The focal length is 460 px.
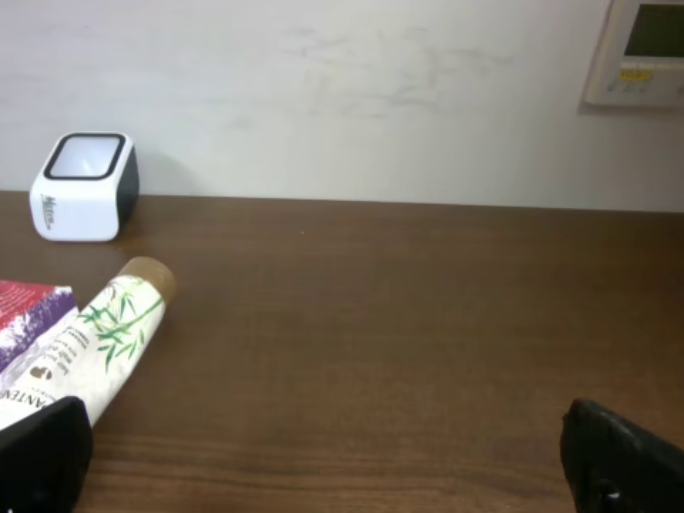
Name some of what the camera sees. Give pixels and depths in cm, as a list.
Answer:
- scanner (84,187): 46.7 cm

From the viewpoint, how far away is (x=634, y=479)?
0.075m

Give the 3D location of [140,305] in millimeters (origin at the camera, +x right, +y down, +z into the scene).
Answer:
(-150, 36, 335)

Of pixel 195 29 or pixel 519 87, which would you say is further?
pixel 519 87

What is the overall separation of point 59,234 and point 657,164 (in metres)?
0.743

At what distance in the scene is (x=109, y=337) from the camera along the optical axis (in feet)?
1.000

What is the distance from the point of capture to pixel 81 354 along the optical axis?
285 mm

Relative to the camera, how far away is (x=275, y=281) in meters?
0.446

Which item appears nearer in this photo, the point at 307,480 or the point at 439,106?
the point at 307,480

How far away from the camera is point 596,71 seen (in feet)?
1.831

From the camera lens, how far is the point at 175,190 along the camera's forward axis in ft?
2.012

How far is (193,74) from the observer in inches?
21.33

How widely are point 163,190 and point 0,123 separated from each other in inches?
8.36

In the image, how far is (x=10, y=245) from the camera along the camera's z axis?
0.475 metres

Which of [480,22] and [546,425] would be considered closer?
[546,425]

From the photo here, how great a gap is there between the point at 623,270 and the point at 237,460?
449mm

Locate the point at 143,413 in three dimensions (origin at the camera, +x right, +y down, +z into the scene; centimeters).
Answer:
(-13.2, 10.4, 29.8)

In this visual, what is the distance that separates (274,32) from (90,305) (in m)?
0.372
